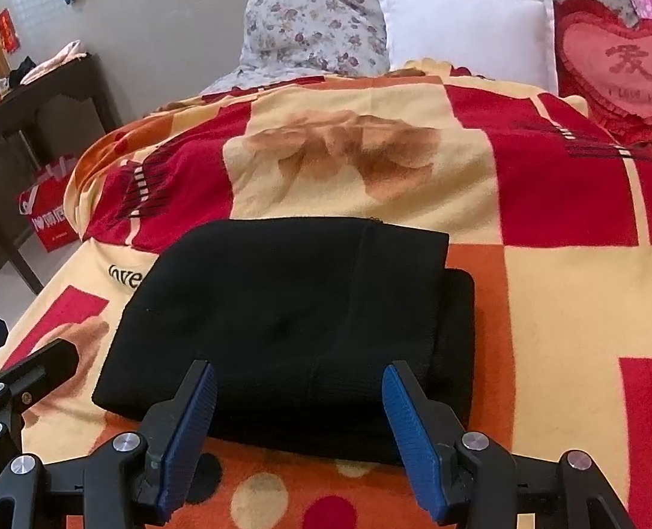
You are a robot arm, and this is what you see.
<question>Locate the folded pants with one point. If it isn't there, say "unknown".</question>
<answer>(291, 318)</answer>
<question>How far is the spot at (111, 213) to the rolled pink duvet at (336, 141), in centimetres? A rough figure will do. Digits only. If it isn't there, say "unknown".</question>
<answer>unknown</answer>
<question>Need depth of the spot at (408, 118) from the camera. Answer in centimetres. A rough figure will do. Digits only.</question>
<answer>40</answer>
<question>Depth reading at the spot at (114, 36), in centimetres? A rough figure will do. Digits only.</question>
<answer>123</answer>
